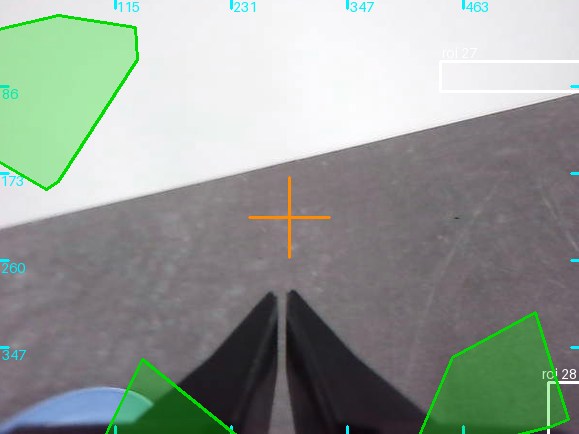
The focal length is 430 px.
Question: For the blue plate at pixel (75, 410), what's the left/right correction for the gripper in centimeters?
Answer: 16.4 left

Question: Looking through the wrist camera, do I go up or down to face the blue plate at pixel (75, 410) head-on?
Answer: down

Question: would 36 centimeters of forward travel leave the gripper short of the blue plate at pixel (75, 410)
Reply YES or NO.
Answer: NO

